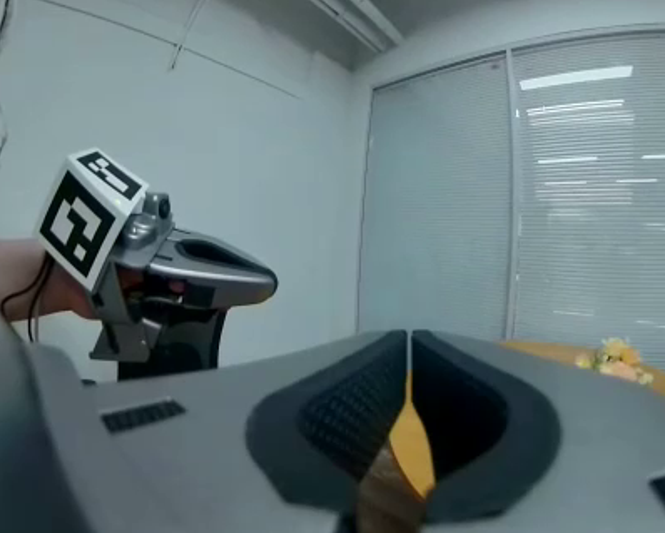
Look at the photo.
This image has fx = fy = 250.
Could you check if the surface at <548, 122> is closer to the camera than 2 meters?
Yes.

So how far away from us is the surface at <456, 191> in this picture (meters)?
The range from the camera to the surface at <456, 191> is 1.2 meters.

Camera-to-surface at <431, 142> range (meters)?
From where the picture was taken, the surface at <431, 142> is about 1.3 meters away.

Give the depth of the surface at <261, 324> relative to the camera. I need it in meters.
The camera is separated from the surface at <261, 324> by 1.6 meters.

the surface at <395, 101> further than 0.8 meters from cam
Yes.

What depth does the camera see the surface at <373, 10> at (meters)?
From where the picture was taken, the surface at <373, 10> is about 1.2 meters away.

What depth would a depth sensor at the camera report for the surface at <294, 17> (meters)?
The depth of the surface at <294, 17> is 1.4 meters.

Checking: how far is the surface at <395, 101> from the surface at <431, 142> (meters)?
The distance from the surface at <395, 101> to the surface at <431, 142> is 0.5 meters.

